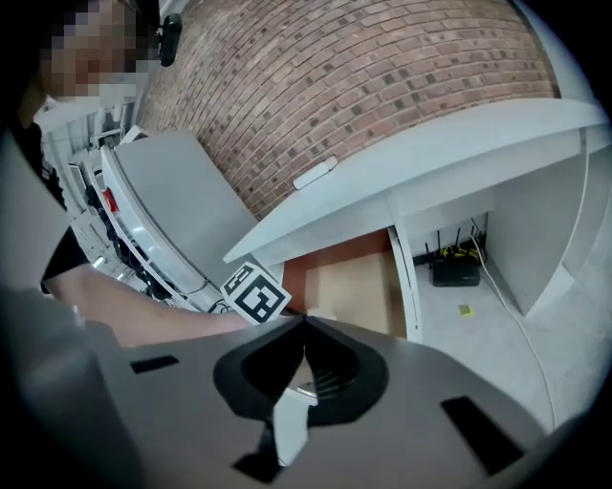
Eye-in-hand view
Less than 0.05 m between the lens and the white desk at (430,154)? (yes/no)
no
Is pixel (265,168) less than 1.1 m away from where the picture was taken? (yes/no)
yes
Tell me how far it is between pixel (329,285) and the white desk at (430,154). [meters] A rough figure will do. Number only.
0.36
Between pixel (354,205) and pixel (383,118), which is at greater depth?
pixel (383,118)
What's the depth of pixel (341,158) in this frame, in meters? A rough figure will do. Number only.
0.61
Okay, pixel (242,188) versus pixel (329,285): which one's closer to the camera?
pixel (329,285)
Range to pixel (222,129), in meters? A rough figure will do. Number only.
0.64
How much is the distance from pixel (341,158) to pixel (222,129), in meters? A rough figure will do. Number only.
0.72
